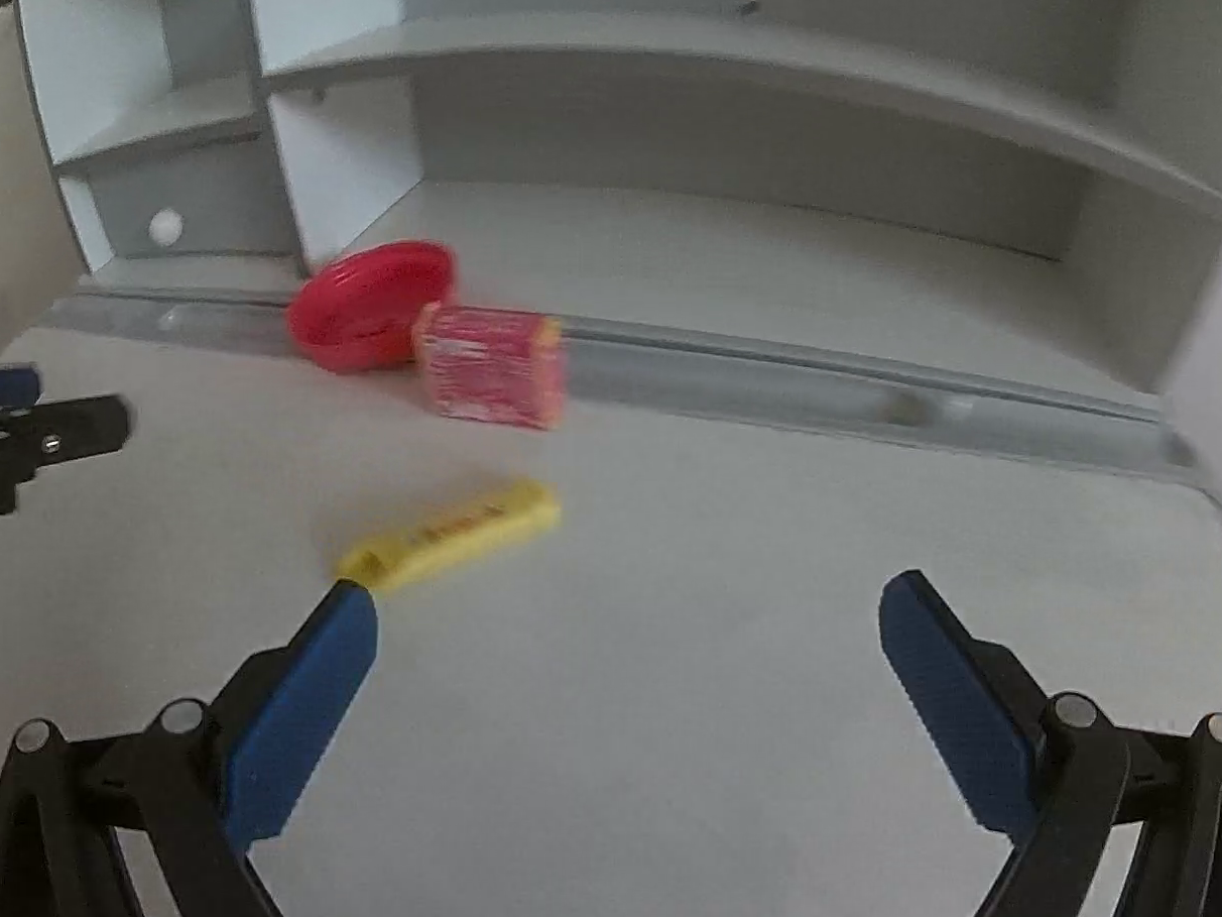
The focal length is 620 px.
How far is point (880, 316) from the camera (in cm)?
31.0
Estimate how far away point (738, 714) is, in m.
0.161
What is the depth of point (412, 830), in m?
0.130
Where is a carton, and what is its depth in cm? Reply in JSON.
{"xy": [494, 363], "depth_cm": 22.1}
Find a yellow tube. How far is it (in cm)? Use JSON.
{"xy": [454, 535], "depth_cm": 19.2}
